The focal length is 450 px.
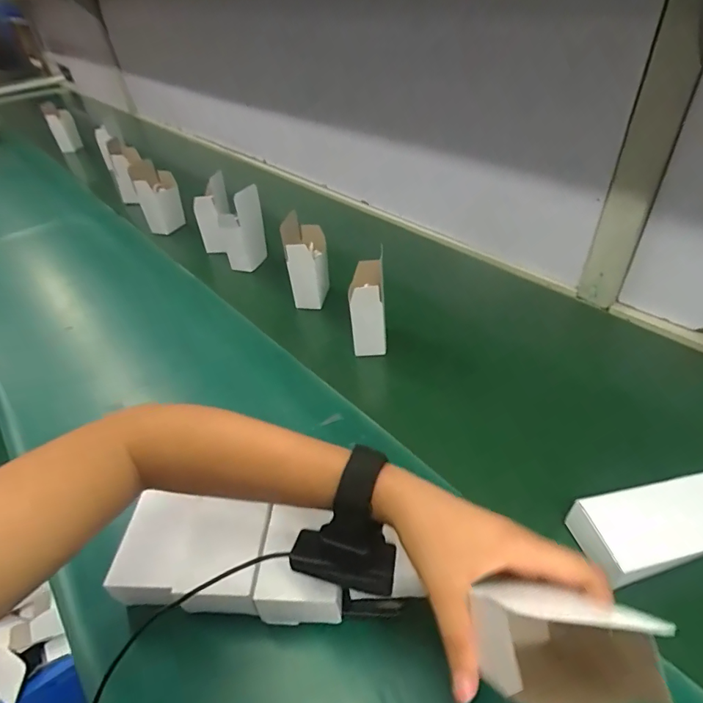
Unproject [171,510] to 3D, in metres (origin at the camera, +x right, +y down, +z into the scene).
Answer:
(-0.164, 0.145, 0.410)

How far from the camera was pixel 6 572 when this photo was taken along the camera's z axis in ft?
0.771

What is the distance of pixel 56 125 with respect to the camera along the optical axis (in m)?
1.624

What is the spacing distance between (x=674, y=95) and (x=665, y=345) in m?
0.306

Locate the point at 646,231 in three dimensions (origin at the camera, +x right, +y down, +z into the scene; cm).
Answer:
(38.9, -15.8, 59.2)

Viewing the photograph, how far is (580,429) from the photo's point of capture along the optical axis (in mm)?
524

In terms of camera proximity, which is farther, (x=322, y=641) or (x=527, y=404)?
(x=527, y=404)

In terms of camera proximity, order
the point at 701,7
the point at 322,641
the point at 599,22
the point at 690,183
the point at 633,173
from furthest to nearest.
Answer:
the point at 599,22 → the point at 633,173 → the point at 690,183 → the point at 701,7 → the point at 322,641

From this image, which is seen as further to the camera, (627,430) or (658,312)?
(658,312)

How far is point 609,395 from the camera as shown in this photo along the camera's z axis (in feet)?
1.771

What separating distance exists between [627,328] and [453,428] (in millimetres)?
312

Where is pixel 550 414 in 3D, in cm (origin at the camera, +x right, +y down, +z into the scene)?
(23.4, 7.4, 52.8)

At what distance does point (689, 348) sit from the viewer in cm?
59.6

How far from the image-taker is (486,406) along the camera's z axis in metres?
0.535

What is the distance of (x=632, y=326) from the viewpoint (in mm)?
648

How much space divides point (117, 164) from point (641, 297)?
1178 millimetres

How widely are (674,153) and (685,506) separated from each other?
0.409 meters

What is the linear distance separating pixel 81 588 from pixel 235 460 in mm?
240

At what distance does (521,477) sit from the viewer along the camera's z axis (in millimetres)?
531

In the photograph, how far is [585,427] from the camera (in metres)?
0.525

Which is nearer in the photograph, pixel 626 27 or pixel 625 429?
pixel 625 429

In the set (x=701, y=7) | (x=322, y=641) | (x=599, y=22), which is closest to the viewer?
(x=322, y=641)

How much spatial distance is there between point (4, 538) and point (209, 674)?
23.7 cm
